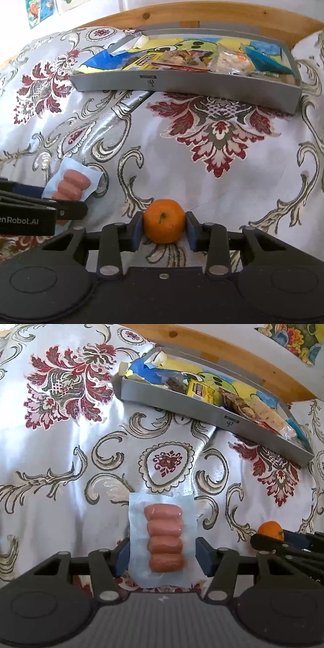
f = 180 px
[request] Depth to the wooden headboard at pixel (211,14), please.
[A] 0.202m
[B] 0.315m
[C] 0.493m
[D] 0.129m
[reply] [B]
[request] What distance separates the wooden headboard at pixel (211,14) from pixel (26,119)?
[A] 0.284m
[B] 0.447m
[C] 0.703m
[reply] [B]
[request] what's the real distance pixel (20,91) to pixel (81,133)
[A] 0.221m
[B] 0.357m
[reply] [A]
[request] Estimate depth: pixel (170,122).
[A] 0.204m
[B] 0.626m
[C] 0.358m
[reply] [A]
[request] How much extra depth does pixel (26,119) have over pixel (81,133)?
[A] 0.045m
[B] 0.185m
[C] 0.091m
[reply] [A]
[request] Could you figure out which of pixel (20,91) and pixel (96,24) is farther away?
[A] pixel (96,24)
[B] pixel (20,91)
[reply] [A]
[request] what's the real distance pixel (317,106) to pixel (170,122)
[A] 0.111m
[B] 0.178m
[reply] [B]
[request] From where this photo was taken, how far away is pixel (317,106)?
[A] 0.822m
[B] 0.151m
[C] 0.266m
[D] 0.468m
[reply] [B]
